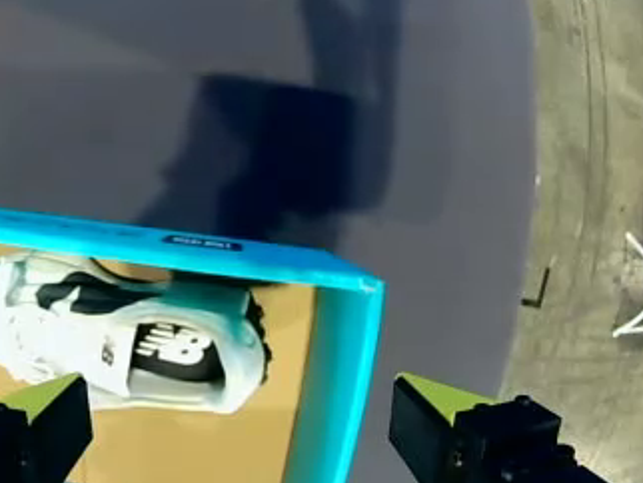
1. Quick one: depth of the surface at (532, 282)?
Roughly 54.6in from the viewpoint.
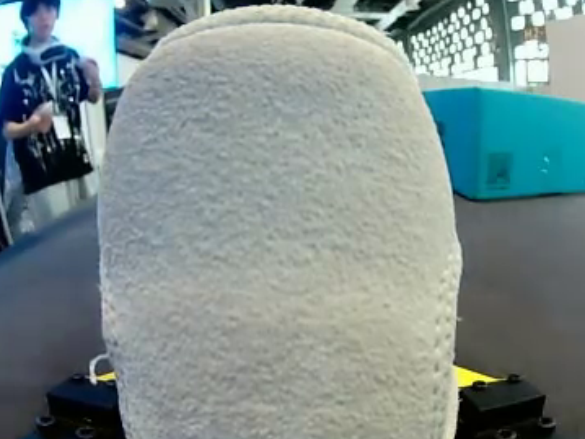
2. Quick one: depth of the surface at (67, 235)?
Roughly 15.4in from the viewpoint.
